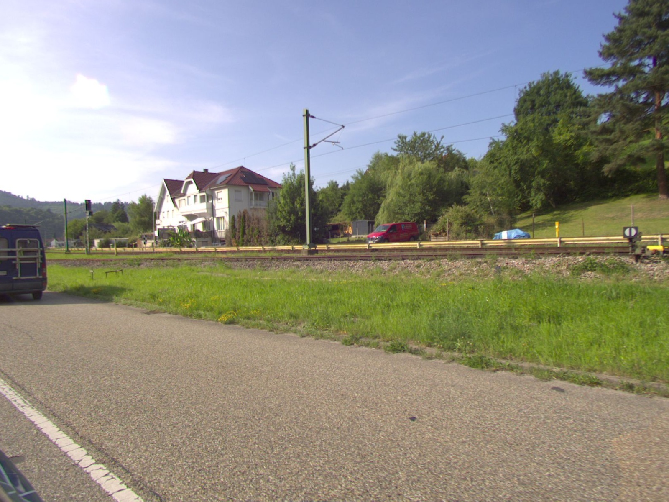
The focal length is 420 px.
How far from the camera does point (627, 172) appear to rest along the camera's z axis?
41.7 m

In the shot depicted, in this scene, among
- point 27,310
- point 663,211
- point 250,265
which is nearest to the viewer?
point 27,310

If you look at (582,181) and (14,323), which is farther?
(582,181)

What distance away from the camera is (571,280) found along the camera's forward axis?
10525 mm

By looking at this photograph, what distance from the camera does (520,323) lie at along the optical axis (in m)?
6.27

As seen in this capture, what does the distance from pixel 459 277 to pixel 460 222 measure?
63.1 ft

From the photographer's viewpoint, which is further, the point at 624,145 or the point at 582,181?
the point at 582,181

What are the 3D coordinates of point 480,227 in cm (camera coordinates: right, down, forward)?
(1135, -175, 3282)

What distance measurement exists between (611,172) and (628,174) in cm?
669

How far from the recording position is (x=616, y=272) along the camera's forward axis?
10.1 metres

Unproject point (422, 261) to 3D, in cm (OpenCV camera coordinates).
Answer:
(315, 35, 1502)

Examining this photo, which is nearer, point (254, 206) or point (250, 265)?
point (250, 265)

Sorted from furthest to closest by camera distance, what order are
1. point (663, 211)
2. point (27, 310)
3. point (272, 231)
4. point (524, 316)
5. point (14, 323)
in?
point (272, 231)
point (663, 211)
point (27, 310)
point (14, 323)
point (524, 316)

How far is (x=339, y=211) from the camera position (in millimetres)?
68803

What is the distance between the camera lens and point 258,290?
1148 cm

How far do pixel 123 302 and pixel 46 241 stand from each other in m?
3.44

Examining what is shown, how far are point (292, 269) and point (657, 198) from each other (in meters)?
35.5

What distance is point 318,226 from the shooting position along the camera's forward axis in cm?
4037

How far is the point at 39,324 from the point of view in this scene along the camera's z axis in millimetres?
9221

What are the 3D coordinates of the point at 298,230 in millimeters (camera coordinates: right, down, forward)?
(-3464, -1889, 39748)

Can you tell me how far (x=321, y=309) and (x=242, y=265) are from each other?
11.6 metres

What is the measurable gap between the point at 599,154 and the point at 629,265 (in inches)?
1220

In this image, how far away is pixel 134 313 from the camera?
10786 mm
